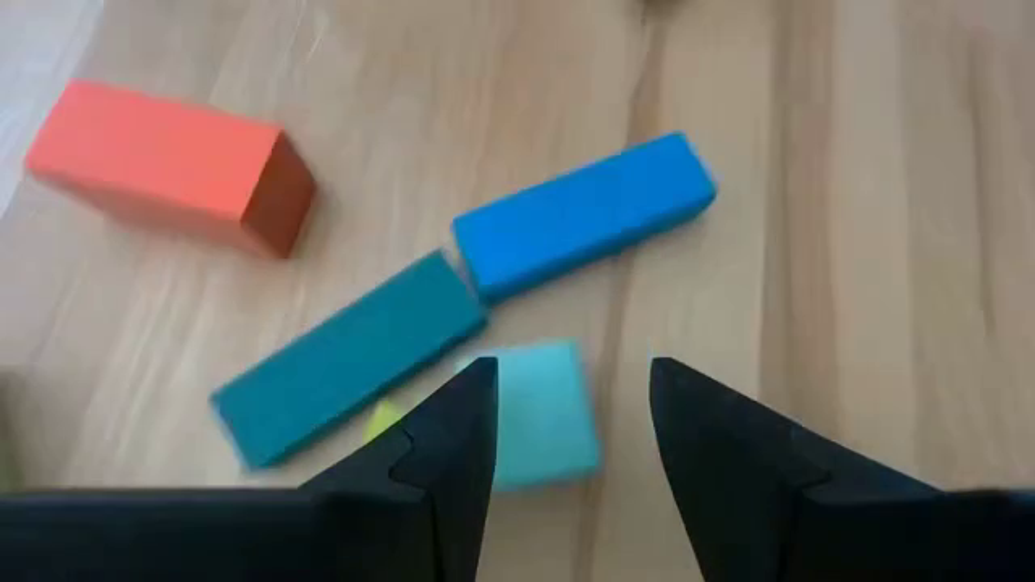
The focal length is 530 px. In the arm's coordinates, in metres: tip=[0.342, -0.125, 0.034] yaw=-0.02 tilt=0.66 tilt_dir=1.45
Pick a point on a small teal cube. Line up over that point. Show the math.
Small teal cube: at (539, 414)
Where the gripper would land: (561, 395)
Offset right in the picture ≈ -0.005 m
Offset up in the picture ≈ -0.004 m
Picture right, in the arm's axes = (cos(yaw), sin(yaw)) = (cos(-0.02), sin(-0.02)) = (1.000, -0.020)
Picture up, in the arm's axes = (-sin(yaw), cos(yaw)) = (0.020, 1.000)
Move = offset right × picture right + offset up × picture up = -0.005 × (1.000, -0.020) + (-0.004) × (0.020, 1.000) = (-0.005, -0.004) m
New position = tip + move = (0.342, -0.125) + (-0.005, -0.004) = (0.337, -0.129) m
Length of the move = √((-0.005)² + (-0.004)²) = 0.006 m
Lined up before moving (within 0.02 m)? 0.006 < 0.02, so yes
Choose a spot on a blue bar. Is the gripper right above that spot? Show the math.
Blue bar: at (584, 214)
Where the gripper would land: (561, 395)
Offset right in the picture ≈ 0.010 m
Offset up in the picture ≈ 0.054 m
Picture right, in the arm's axes = (cos(yaw), sin(yaw)) = (cos(-0.02), sin(-0.02)) = (1.000, -0.020)
Picture up, in the arm's axes = (-sin(yaw), cos(yaw)) = (0.020, 1.000)
Move = offset right × picture right + offset up × picture up = 0.010 × (1.000, -0.020) + 0.054 × (0.020, 1.000) = (0.011, 0.054) m
New position = tip + move = (0.342, -0.125) + (0.011, 0.054) = (0.353, -0.071) m
Length of the move = √(0.011² + 0.054²) = 0.055 m
Lined up (within 0.02 m)? 0.055 ≥ 0.02, so no
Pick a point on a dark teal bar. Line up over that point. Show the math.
Dark teal bar: at (345, 356)
Where the gripper would land: (561, 395)
Offset right in the picture ≈ -0.054 m
Offset up in the picture ≈ 0.012 m
Picture right, in the arm's axes = (cos(yaw), sin(yaw)) = (cos(-0.02), sin(-0.02)) = (1.000, -0.020)
Picture up, in the arm's axes = (-sin(yaw), cos(yaw)) = (0.020, 1.000)
Move = offset right × picture right + offset up × picture up = -0.054 × (1.000, -0.020) + 0.012 × (0.020, 1.000) = (-0.054, 0.013) m
New position = tip + move = (0.342, -0.125) + (-0.054, 0.013) = (0.288, -0.112) m
Length of the move = √((-0.054)² + 0.013²) = 0.056 m
Lined up before moving (within 0.02 m)? 0.056 ≥ 0.02, so no
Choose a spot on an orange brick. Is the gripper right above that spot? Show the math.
Orange brick: at (170, 146)
Where the gripper would land: (561, 395)
Offset right in the picture ≈ -0.101 m
Offset up in the picture ≈ 0.064 m
Picture right, in the arm's axes = (cos(yaw), sin(yaw)) = (cos(-0.02), sin(-0.02)) = (1.000, -0.020)
Picture up, in the arm's axes = (-sin(yaw), cos(yaw)) = (0.020, 1.000)
Move = offset right × picture right + offset up × picture up = -0.101 × (1.000, -0.020) + 0.064 × (0.020, 1.000) = (-0.100, 0.066) m
New position = tip + move = (0.342, -0.125) + (-0.100, 0.066) = (0.242, -0.059) m
Length of the move = √((-0.100)² + 0.066²) = 0.120 m
Lined up (within 0.02 m)? 0.120 ≥ 0.02, so no
